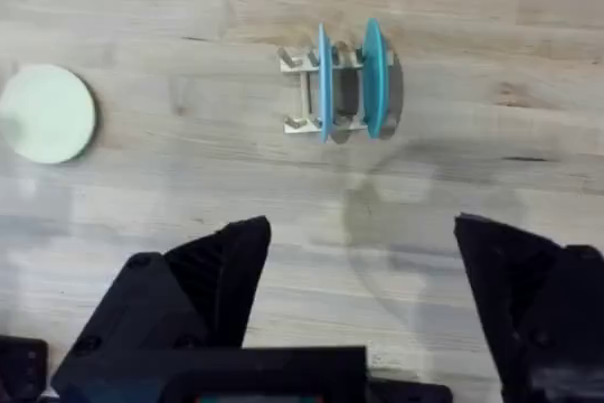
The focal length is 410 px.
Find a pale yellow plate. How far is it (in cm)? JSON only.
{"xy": [45, 105], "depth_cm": 48.3}
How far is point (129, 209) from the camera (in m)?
0.490
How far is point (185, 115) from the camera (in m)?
0.481
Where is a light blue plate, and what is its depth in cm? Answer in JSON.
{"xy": [326, 48], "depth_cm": 36.8}
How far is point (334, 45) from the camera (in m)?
0.469
